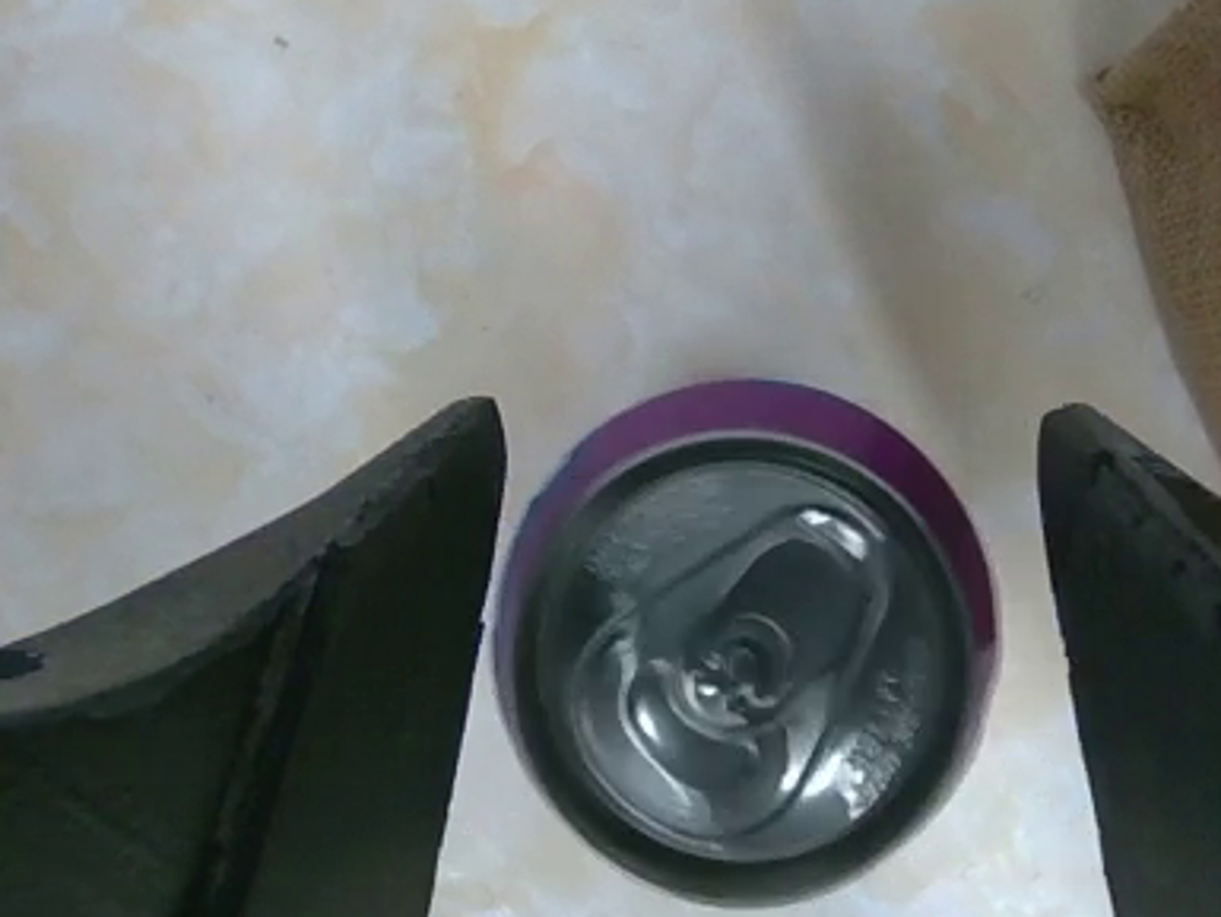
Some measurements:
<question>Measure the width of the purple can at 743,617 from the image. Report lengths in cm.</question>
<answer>6.0 cm</answer>
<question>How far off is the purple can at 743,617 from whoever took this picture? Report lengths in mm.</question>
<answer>143 mm</answer>
